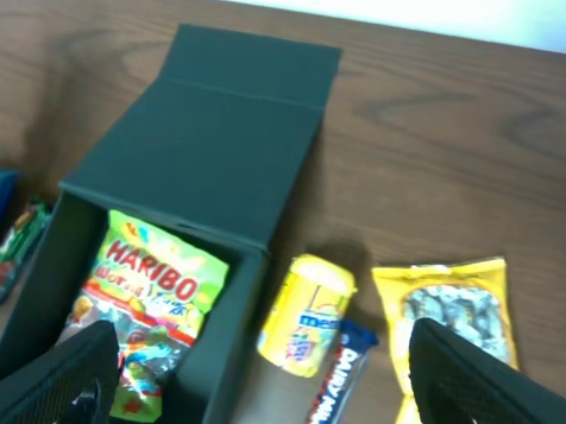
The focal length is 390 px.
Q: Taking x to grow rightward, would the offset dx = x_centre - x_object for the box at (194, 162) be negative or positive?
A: positive
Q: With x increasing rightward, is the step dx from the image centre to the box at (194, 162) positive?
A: no
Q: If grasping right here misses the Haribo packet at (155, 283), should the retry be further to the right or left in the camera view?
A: left
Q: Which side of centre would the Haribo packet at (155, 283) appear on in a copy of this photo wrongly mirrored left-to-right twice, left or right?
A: left
